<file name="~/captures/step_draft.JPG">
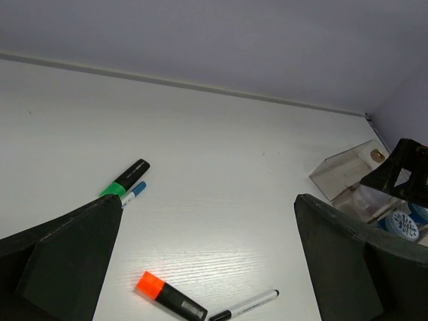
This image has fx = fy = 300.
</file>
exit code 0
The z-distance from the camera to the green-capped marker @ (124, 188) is 18.7 inches.
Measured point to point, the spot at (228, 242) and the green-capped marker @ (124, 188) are 7.6 inches apart.
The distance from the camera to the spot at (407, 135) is 34.3 inches.
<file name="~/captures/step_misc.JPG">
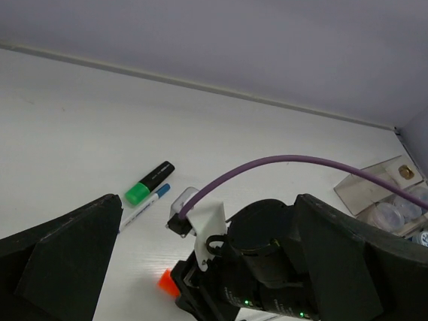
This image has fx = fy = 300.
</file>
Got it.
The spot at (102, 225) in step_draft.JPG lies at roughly 5.0 inches from the camera.
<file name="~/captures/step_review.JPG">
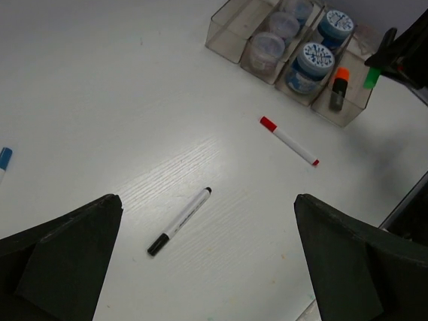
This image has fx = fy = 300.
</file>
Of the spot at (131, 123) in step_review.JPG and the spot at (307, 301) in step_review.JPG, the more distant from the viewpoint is the spot at (131, 123) in step_review.JPG.
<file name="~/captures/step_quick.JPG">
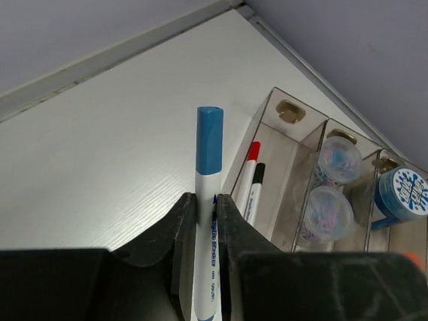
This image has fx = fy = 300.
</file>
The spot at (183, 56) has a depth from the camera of 16.6 inches.
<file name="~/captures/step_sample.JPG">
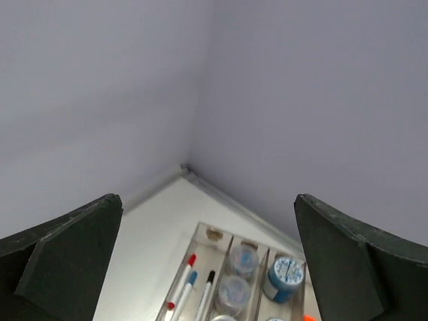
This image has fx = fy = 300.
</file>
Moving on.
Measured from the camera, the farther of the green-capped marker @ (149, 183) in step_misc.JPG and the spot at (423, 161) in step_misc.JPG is the spot at (423, 161) in step_misc.JPG.
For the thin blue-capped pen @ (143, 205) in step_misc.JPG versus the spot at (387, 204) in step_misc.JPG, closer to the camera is the thin blue-capped pen @ (143, 205) in step_misc.JPG.
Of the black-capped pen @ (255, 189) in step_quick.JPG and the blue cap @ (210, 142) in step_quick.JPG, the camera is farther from the black-capped pen.
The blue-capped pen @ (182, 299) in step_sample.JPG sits 21.8 inches from the camera.
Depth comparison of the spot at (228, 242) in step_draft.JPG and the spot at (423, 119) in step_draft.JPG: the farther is the spot at (423, 119) in step_draft.JPG.
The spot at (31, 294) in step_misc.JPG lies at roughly 3.1 inches from the camera.
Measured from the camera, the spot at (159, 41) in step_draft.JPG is 25.6 inches away.
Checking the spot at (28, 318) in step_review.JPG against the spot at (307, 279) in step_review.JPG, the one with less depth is the spot at (28, 318) in step_review.JPG.
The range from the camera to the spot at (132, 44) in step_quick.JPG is 16.4 inches.
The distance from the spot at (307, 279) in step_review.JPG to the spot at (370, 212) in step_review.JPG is 6.7 inches.
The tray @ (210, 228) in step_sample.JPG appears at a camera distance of 25.0 inches.
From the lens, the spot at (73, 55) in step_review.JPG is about 19.4 inches away.
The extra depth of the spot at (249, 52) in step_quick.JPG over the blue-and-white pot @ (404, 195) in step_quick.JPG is 5.3 inches.
